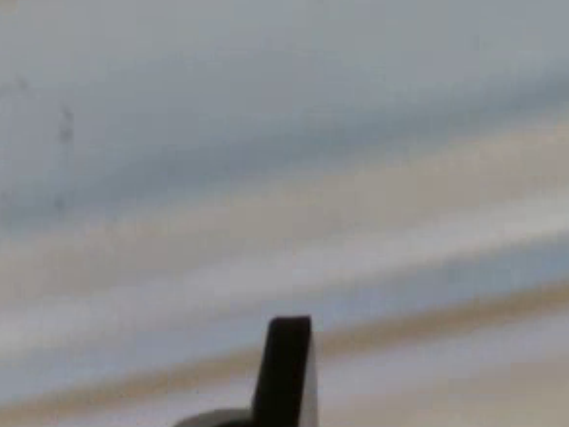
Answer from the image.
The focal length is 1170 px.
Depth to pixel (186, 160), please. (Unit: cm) 42.0cm
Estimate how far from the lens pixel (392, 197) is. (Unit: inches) 10.8in
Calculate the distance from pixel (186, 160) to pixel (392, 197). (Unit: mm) 158mm
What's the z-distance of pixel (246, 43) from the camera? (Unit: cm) 43.5cm
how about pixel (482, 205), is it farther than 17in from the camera no
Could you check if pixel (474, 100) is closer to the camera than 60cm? yes
